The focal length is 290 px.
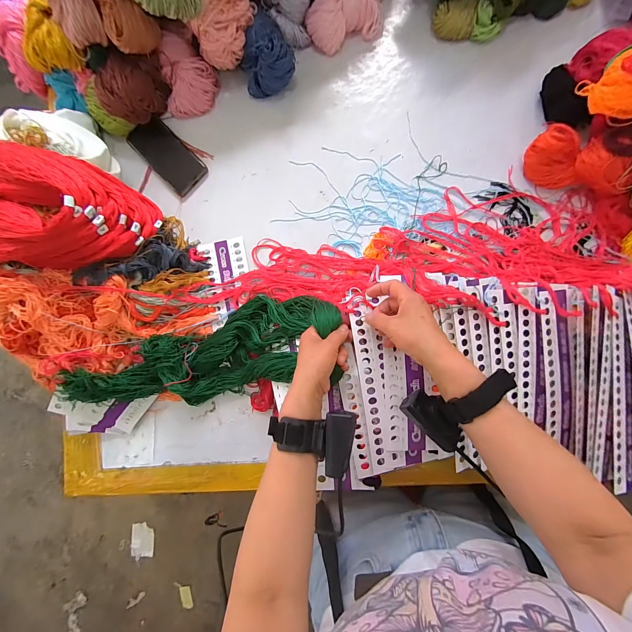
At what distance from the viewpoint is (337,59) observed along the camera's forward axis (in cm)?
53.0

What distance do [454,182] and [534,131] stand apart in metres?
0.149

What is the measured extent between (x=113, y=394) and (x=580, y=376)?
0.699 metres

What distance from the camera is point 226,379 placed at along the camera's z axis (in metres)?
0.509

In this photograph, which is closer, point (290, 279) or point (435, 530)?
point (435, 530)

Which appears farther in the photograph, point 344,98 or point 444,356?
point 344,98

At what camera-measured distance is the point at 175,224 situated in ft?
1.783

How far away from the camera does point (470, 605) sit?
202 millimetres

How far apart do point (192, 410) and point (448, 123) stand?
684 millimetres

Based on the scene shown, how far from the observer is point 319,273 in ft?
1.675

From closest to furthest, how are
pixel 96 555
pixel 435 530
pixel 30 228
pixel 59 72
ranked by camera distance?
pixel 435 530 → pixel 30 228 → pixel 59 72 → pixel 96 555

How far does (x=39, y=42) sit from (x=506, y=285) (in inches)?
32.44

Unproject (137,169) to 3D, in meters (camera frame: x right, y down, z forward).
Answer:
(-0.362, -0.297, 0.586)

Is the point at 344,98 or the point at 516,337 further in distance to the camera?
the point at 344,98

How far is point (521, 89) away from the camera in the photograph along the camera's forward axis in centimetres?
49.5

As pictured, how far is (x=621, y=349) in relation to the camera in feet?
1.219

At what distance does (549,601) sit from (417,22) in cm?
78.2

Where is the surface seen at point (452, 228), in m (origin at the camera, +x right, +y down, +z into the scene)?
(0.232, -0.148, 0.490)

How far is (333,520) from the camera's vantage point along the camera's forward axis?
0.491 metres

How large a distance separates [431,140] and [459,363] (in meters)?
0.411

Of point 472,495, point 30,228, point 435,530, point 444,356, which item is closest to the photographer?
point 444,356

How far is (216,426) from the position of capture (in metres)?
0.529

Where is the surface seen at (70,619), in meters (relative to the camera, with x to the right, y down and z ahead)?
(-1.054, 1.301, 1.239)
